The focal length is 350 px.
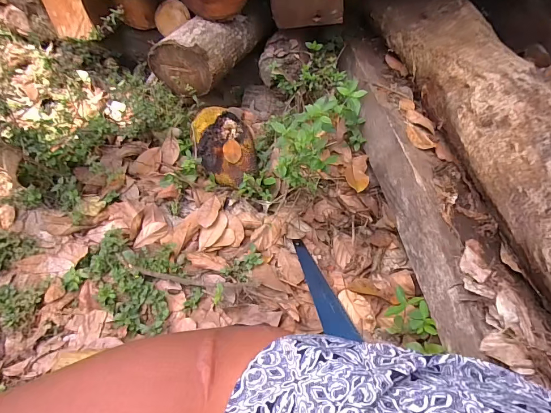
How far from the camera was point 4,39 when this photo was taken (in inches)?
63.31

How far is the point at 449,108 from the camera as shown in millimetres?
824

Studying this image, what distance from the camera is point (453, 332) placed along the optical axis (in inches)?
25.20

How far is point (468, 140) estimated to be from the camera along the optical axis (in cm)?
75.5

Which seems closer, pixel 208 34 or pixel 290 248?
pixel 290 248

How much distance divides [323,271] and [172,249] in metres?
0.386

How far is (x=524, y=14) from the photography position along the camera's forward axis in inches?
44.92

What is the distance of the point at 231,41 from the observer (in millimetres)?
1158

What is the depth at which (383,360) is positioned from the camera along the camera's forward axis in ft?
0.522

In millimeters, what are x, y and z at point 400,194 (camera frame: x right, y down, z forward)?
(306, -30, 860)

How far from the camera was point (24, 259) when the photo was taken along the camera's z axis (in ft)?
2.829

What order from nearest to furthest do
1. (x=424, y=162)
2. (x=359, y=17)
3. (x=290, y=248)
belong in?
(x=424, y=162)
(x=290, y=248)
(x=359, y=17)

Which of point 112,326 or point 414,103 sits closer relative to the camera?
point 112,326

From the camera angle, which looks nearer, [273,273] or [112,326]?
[112,326]

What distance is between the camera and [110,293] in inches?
30.72

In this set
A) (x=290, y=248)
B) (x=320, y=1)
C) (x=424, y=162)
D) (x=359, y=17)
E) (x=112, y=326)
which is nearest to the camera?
(x=112, y=326)

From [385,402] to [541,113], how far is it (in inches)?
28.47

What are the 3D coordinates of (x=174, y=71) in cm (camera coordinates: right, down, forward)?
(-32.5, -43.3, 112.3)

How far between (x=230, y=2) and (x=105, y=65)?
673 millimetres

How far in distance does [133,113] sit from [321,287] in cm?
78.3

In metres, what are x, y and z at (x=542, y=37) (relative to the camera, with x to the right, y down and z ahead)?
(0.816, -0.519, 1.072)

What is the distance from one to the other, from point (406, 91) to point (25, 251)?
44.30 inches

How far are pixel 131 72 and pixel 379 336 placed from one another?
1412mm
